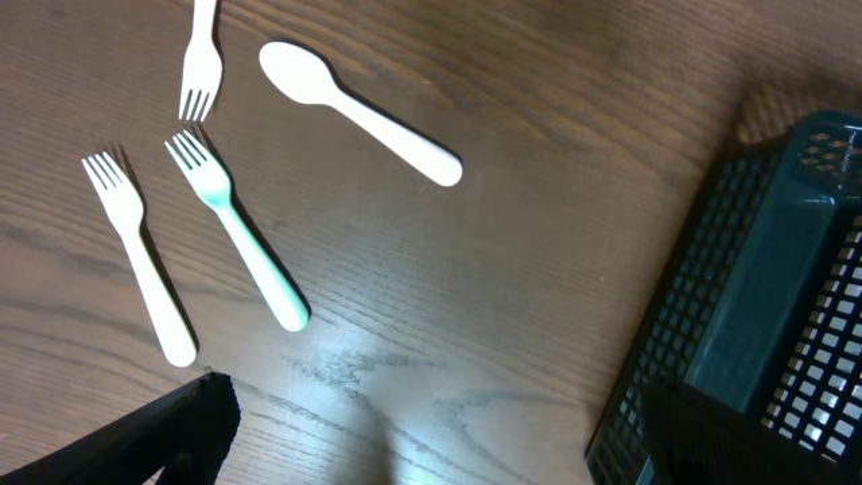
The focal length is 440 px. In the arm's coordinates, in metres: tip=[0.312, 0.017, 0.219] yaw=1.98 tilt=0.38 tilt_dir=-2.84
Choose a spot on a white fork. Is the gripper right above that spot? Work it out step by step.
White fork: at (115, 189)
Spot straight below the gripper: (419, 263)
Error right in the picture ~ -0.219 m
Error up in the picture ~ 0.053 m
Picture right, in the arm's axes = (cos(yaw), sin(yaw)) = (cos(1.98), sin(1.98)) = (-0.398, 0.917)
Picture up, in the arm's axes = (-sin(yaw), cos(yaw)) = (-0.917, -0.398)
Move = error right * picture right + error up * picture up = -0.219 * (-0.398, 0.917) + 0.053 * (-0.917, -0.398) = (0.039, -0.222) m
Goal = tip + move = (0.312, 0.017) + (0.039, -0.222) = (0.351, -0.205) m
Distance to move = sqrt(0.039**2 + (-0.222)**2) = 0.225 m
Lined up (within 0.02 m)? 0.225 >= 0.02, so no
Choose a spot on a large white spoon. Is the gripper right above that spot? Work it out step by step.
Large white spoon: at (298, 73)
Spot straight below the gripper: (419, 263)
Error right in the picture ~ -0.085 m
Error up in the picture ~ 0.135 m
Picture right, in the arm's axes = (cos(yaw), sin(yaw)) = (cos(1.98), sin(1.98)) = (-0.398, 0.917)
Picture up, in the arm's axes = (-sin(yaw), cos(yaw)) = (-0.917, -0.398)
Move = error right * picture right + error up * picture up = -0.085 * (-0.398, 0.917) + 0.135 * (-0.917, -0.398) = (-0.090, -0.132) m
Goal = tip + move = (0.312, 0.017) + (-0.090, -0.132) = (0.222, -0.115) m
Distance to move = sqrt((-0.090)**2 + (-0.132)**2) = 0.160 m
Lined up (within 0.02 m)? 0.160 >= 0.02, so no
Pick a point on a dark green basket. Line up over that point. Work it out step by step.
Dark green basket: at (749, 332)
Spot straight below the gripper: (419, 263)
Error right in the picture ~ 0.249 m
Error up in the picture ~ -0.050 m
Picture right, in the arm's axes = (cos(yaw), sin(yaw)) = (cos(1.98), sin(1.98)) = (-0.398, 0.917)
Picture up, in the arm's axes = (-sin(yaw), cos(yaw)) = (-0.917, -0.398)
Move = error right * picture right + error up * picture up = 0.249 * (-0.398, 0.917) + (-0.050) * (-0.917, -0.398) = (-0.053, 0.248) m
Goal = tip + move = (0.312, 0.017) + (-0.053, 0.248) = (0.259, 0.265) m
Distance to move = sqrt((-0.053)**2 + 0.248**2) = 0.254 m
Lined up before the move (within 0.02 m)? 0.254 >= 0.02, so no
